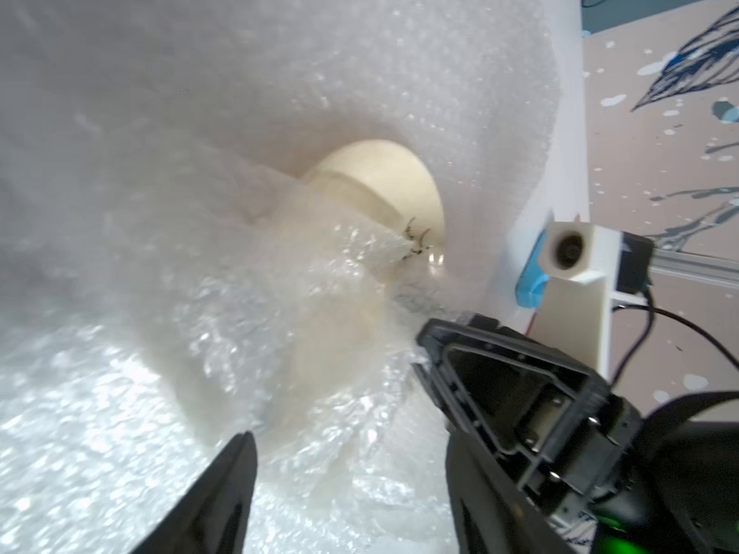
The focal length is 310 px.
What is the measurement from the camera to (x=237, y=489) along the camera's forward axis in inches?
3.24

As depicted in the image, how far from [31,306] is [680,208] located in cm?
88.3

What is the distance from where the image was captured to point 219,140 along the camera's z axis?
0.10 meters

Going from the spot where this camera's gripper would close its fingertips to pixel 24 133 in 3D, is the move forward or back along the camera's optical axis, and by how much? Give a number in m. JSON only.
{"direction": "back", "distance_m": 0.024}

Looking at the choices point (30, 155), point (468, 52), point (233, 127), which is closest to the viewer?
point (30, 155)

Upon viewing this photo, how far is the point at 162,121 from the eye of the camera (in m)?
0.09

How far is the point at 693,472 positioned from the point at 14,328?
27.8 cm

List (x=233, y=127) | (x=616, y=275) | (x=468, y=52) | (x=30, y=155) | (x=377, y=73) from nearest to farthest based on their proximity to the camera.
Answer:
(x=30, y=155) < (x=233, y=127) < (x=377, y=73) < (x=616, y=275) < (x=468, y=52)

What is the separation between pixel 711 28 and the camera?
1.178 ft

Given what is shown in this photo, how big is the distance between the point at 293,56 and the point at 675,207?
80.1 centimetres

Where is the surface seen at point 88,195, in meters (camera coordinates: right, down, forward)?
(-0.081, -0.022, 0.083)

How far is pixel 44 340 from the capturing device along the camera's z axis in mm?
85

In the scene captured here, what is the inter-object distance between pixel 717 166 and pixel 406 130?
0.63m

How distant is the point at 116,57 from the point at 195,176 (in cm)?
3.4

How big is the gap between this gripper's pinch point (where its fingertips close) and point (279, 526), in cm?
13.1

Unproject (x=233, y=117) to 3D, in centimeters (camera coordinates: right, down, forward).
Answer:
(-4.8, -5.3, 10.6)

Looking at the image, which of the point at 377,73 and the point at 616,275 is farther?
the point at 616,275

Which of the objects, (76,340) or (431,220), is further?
(431,220)

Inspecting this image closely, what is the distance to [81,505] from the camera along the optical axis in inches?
4.00

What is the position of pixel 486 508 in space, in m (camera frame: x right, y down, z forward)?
(0.028, 0.052, 0.077)

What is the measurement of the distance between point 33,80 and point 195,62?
0.04 meters

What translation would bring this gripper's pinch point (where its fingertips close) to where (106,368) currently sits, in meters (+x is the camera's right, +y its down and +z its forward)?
(-0.081, -0.021, 0.002)

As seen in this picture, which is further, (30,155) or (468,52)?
(468,52)

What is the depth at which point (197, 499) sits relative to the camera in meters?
0.07

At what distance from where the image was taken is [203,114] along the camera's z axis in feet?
0.32

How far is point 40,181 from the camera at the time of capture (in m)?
0.08

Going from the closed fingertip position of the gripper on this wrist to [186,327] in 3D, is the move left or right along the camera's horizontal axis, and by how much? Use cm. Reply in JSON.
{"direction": "left", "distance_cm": 6.3}
